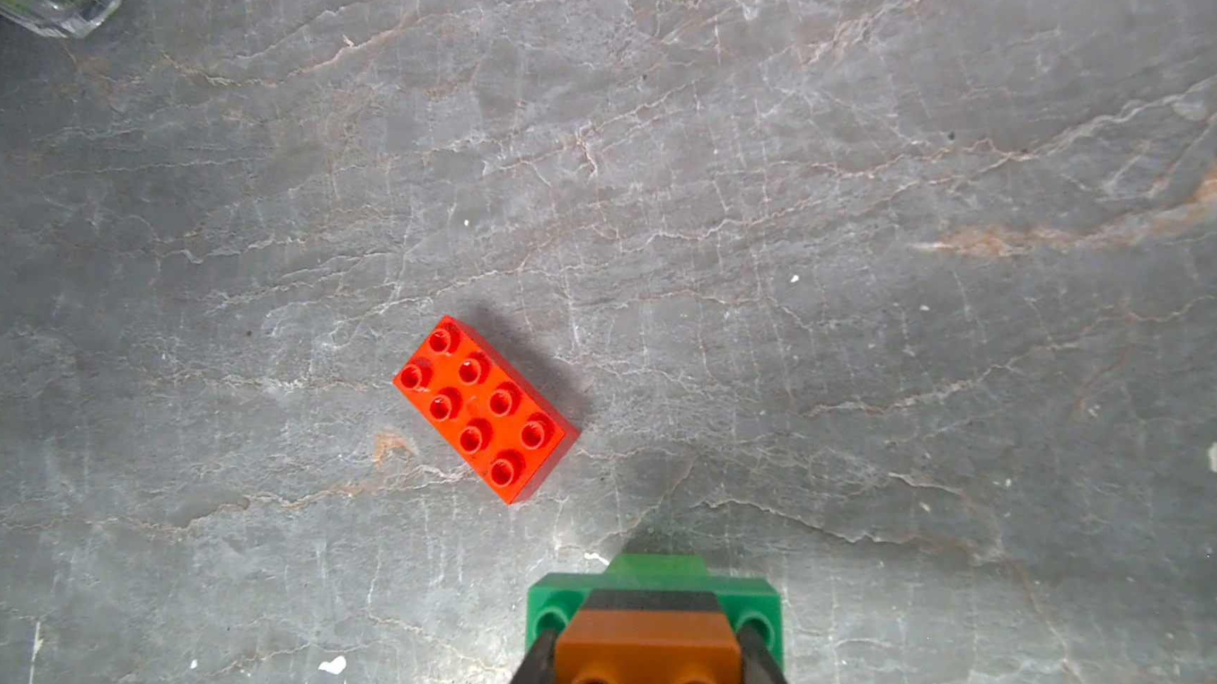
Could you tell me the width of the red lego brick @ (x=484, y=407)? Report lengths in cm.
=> 3.4 cm.
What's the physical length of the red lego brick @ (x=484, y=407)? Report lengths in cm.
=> 6.6 cm.
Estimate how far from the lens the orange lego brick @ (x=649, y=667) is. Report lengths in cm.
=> 8.1 cm.
